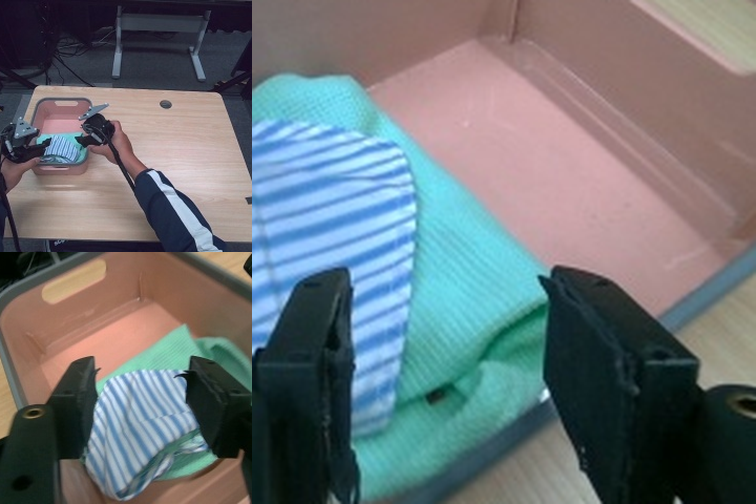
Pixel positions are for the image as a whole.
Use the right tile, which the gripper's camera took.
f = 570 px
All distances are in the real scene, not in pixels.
The estimated distance from the spot at pixel (385,204) to the spot at pixel (669,232) is 12.2 centimetres.
The vector from the green cloth at (463,284) to the spot at pixel (590,141) has a length of 11.6 centimetres.
The scene depth at the spot at pixel (481,232) is 20.7 centimetres.
The estimated depth of the green cloth at (463,284) from the camera is 19.5 centimetres.
